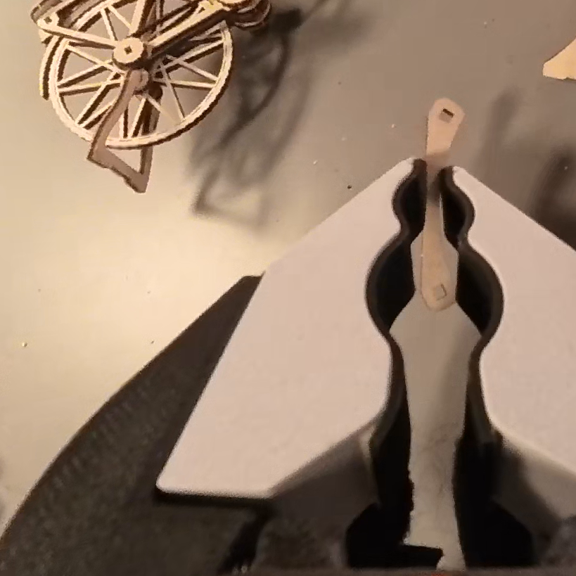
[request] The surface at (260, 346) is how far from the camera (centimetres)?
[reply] Roughly 8.8cm
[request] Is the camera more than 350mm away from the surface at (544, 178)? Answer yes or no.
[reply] No
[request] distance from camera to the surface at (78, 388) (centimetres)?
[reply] Roughly 22.9cm
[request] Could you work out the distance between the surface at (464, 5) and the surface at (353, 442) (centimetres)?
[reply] Roughly 16.6cm
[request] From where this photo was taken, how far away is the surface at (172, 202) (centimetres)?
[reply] Roughly 23.2cm
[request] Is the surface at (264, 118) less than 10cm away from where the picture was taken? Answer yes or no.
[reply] No
